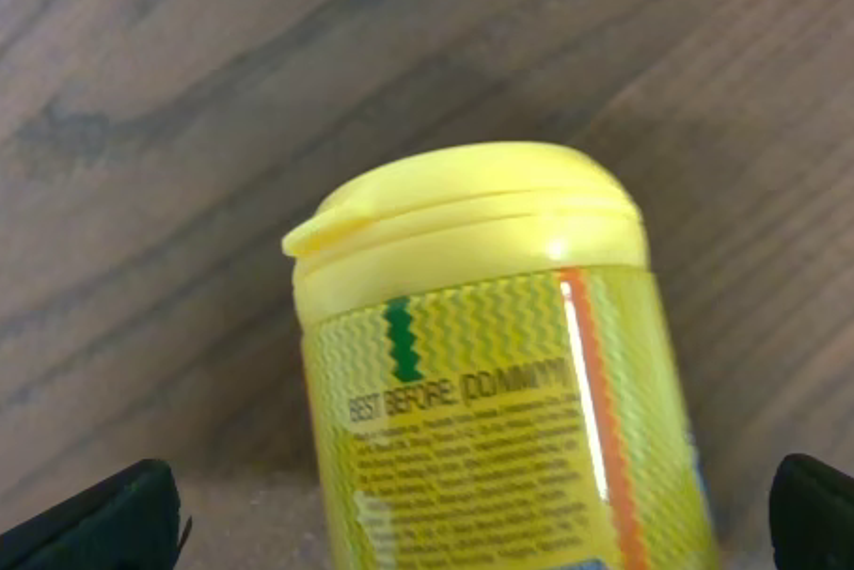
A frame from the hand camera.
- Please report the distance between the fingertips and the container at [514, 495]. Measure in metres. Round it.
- 0.03 metres
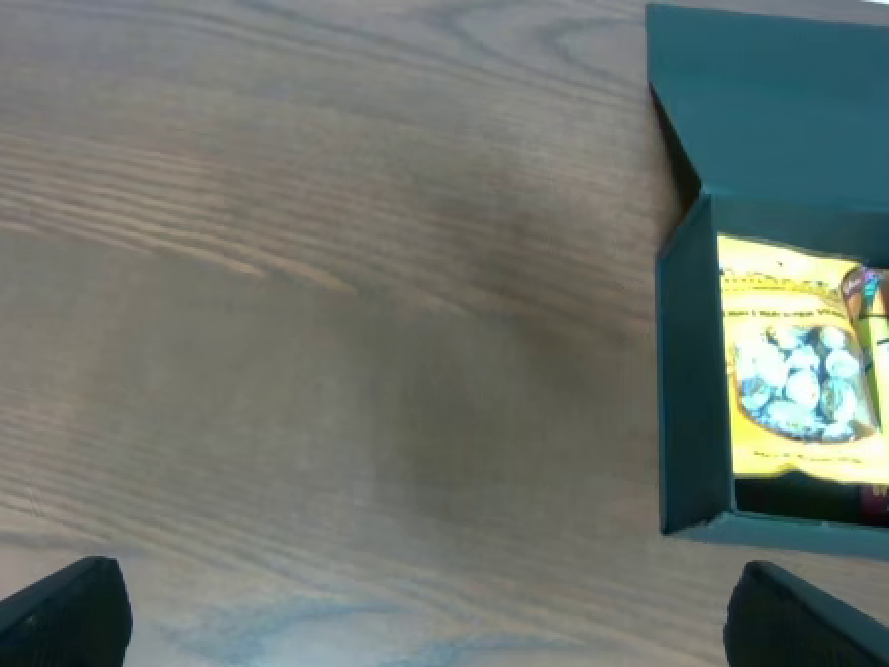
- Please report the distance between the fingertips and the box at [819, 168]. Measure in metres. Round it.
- 0.42 metres
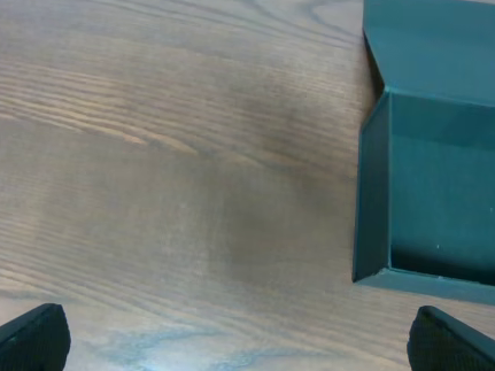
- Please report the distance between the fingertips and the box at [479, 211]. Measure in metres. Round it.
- 0.41 metres
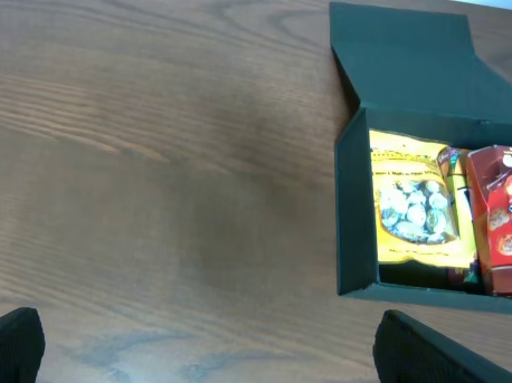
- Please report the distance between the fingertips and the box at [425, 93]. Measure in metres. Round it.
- 0.42 metres
